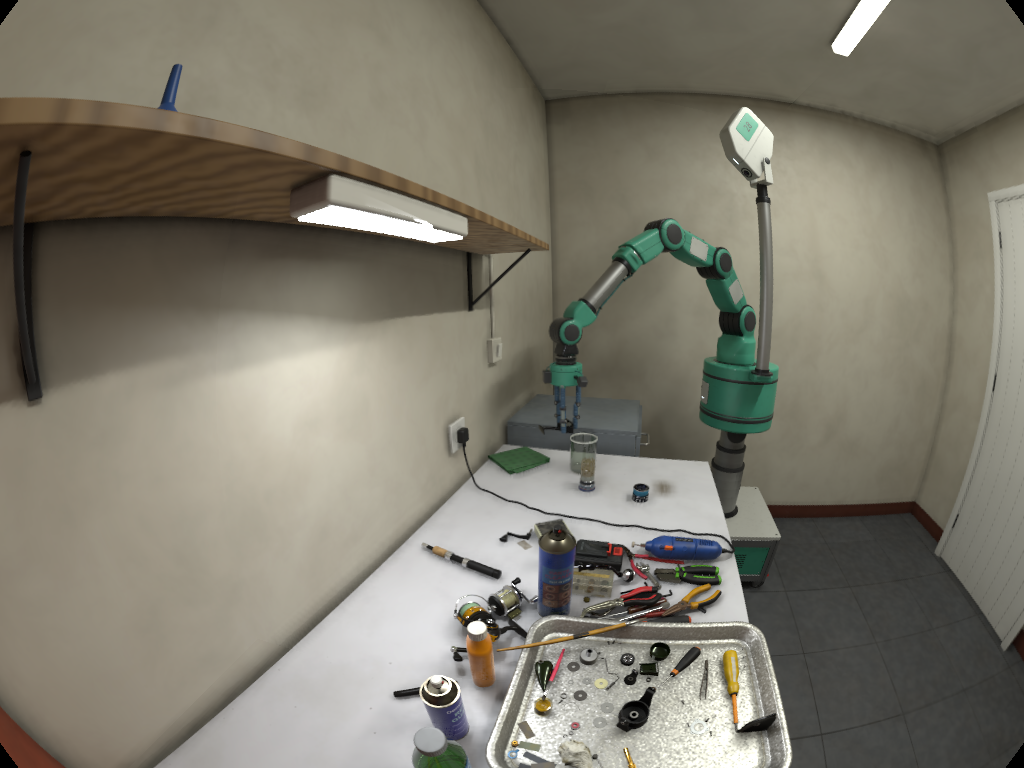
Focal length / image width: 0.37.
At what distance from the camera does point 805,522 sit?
1731 mm

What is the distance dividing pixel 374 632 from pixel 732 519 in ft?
5.12

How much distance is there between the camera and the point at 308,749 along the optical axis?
28.1 cm

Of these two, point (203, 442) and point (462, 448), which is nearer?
point (203, 442)

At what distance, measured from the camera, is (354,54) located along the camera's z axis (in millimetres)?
507

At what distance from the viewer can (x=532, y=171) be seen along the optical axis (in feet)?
5.33

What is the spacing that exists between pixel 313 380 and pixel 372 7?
839mm

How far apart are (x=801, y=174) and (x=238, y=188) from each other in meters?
2.38

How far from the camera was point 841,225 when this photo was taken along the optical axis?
1384mm

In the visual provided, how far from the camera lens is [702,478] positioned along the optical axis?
1.04m

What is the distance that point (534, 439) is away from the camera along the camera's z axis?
141.0cm

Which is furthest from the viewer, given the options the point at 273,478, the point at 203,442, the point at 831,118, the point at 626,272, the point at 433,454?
the point at 831,118

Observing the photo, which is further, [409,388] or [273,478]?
[409,388]

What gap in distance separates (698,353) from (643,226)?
0.74 metres

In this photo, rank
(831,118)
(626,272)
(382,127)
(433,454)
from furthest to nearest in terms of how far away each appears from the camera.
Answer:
1. (831,118)
2. (626,272)
3. (433,454)
4. (382,127)

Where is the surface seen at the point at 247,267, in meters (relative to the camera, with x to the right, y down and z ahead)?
(-0.375, -0.165, 0.426)

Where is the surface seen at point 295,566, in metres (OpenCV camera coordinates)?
(-0.369, 0.311, 0.517)

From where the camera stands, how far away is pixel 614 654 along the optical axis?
48.0 cm

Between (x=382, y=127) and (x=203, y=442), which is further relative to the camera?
(x=382, y=127)

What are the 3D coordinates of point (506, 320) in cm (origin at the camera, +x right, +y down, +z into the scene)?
(-2.1, -24.0, 141.2)

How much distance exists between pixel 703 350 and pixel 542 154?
4.498ft

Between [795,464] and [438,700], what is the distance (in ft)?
7.50

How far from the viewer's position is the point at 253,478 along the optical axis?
0.45m
